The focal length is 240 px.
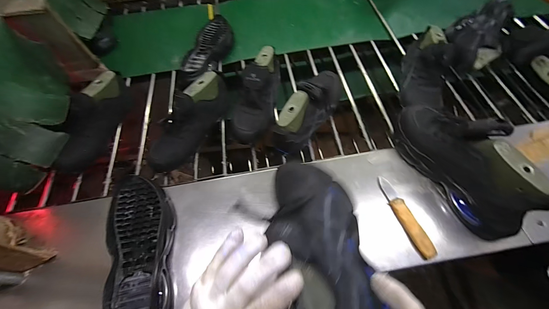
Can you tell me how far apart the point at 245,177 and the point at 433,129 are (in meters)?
0.383

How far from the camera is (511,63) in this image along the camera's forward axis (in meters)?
0.670

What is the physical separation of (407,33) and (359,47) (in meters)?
0.172

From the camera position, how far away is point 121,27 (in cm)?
87.4

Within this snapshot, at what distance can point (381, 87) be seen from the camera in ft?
2.274

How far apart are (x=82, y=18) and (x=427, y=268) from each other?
5.111 feet

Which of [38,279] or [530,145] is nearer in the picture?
[38,279]

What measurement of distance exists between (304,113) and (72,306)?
0.570 meters

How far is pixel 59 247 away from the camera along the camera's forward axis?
507 millimetres

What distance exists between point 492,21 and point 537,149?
0.381m

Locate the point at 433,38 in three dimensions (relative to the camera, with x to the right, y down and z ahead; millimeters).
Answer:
(397, -290, 611)

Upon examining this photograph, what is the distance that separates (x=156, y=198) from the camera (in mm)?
493

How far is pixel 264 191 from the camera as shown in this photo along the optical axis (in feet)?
1.704

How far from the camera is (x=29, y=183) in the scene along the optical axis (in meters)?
0.533

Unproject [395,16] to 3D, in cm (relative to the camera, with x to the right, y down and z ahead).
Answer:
(42.2, -47.9, 85.1)

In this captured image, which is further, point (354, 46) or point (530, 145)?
point (354, 46)

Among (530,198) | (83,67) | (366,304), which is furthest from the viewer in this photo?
(83,67)

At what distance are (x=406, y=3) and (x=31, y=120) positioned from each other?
46.51 inches

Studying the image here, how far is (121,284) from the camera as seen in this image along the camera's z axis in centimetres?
41.2

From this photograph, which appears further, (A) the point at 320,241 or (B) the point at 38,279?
(B) the point at 38,279

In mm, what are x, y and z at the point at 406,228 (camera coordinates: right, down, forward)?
(248, 138, 457)

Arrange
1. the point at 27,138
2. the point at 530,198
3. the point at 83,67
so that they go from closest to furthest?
1. the point at 530,198
2. the point at 27,138
3. the point at 83,67

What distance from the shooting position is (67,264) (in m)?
0.524
